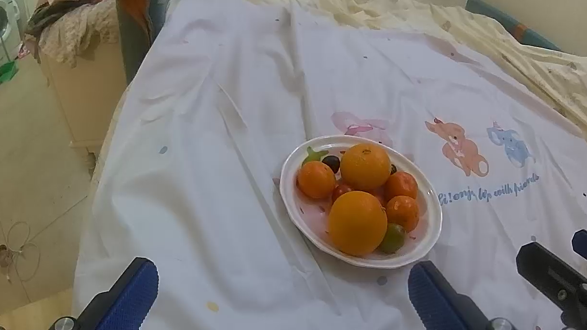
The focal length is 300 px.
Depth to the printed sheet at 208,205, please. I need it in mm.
284 millimetres
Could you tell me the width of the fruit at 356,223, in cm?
6.0 centimetres
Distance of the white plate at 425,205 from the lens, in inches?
13.2 inches
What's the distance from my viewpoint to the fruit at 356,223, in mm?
264 millimetres
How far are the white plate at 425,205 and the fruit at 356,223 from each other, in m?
0.130 metres
